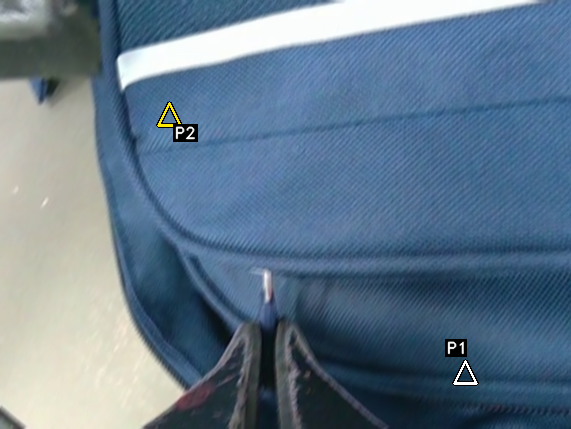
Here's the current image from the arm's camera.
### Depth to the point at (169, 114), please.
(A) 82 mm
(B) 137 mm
(B)

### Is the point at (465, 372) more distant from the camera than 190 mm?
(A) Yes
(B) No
(B)

